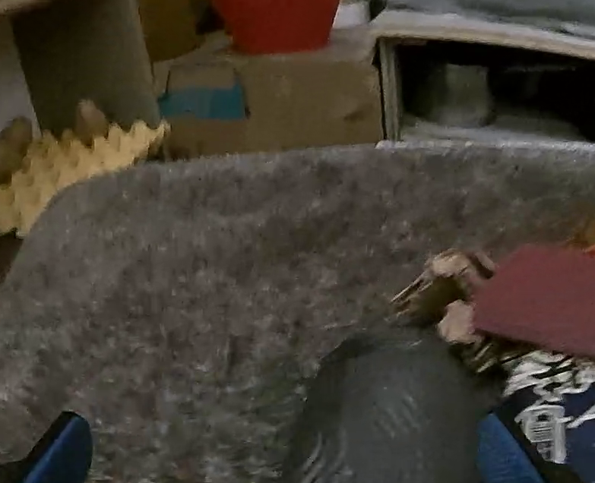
Q: Depth of the red bowl seen at (275,5) from the viewer, in centimetres? Round it.
A: 65
Q: Depth of the egg tray seen at (52,166) from the viewer, in centimetres? Round it.
A: 63
Q: Depth of the dark grey ribbed wrapper seen at (375,455) from the viewer, in centimetres? Round it.
A: 13
Q: Depth of the grey fuzzy table seen at (167,293) from the viewer, in centimetres? Round it.
A: 26
Q: Depth of the spot at pixel (320,66) from the viewer, in centimetres? Round it.
A: 63
Q: Depth of the spot at pixel (591,159) from the viewer, in centimetres? Round it.
A: 36
